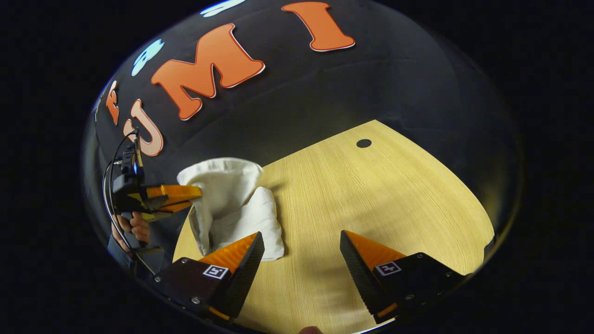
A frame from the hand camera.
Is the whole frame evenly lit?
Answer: No, the table is well lit, but the edges and corners of the frame are nearly black.
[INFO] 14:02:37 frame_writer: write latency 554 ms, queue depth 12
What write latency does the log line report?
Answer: The log line reports a write latency of 554 ms.
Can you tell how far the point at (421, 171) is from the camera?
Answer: Roughly 28.9 cm.
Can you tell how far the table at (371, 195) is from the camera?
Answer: Roughly 32.1 cm.
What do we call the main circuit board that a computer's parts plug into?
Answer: The motherboard
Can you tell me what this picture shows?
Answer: A fisheye view from a gripper with black and orange fingers shows a light wooden table with a whitish cloth item on it, another gripper at the left, and large orange letters on a dark backdrop.
